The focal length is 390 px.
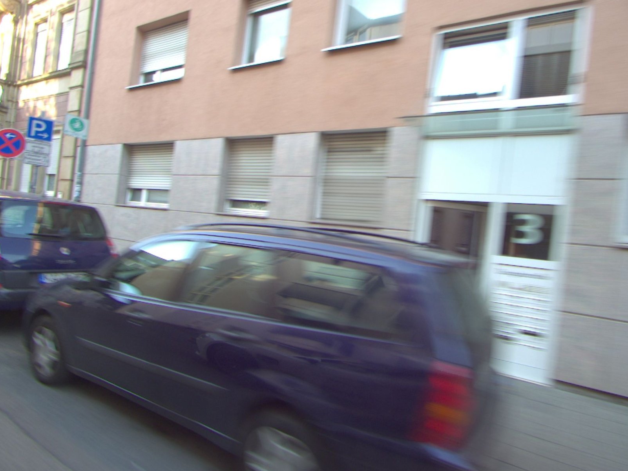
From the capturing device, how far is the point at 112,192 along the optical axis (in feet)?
32.0

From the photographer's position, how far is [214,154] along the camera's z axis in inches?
307

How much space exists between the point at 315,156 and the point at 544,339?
13.8ft

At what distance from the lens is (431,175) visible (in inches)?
211

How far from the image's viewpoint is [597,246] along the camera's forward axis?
4.15m

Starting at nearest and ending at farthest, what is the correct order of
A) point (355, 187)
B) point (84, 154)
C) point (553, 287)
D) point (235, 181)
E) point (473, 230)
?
point (553, 287), point (355, 187), point (235, 181), point (473, 230), point (84, 154)

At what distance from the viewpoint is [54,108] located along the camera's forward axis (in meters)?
12.1

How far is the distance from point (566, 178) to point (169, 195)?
25.7 feet

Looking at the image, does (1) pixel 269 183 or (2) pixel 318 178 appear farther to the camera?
(1) pixel 269 183

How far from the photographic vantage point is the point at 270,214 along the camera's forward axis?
6840mm

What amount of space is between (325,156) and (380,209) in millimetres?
1419

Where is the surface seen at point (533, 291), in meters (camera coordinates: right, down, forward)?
(2.68, 0.66, 4.53)

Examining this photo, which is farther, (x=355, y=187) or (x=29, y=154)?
(x=29, y=154)

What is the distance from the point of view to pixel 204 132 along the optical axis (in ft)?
26.3

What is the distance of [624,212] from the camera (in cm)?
421

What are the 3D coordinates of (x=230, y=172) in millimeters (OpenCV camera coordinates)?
(-1632, -1192, 7858)

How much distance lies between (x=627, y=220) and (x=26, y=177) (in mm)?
15737

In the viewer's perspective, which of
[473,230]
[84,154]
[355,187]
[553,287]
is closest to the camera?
[553,287]

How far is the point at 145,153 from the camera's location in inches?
375

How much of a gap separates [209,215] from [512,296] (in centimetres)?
556

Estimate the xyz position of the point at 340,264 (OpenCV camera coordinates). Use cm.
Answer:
(15, 15, 210)

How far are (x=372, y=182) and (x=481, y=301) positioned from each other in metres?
4.03

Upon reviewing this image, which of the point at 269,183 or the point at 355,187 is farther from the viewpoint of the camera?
the point at 269,183
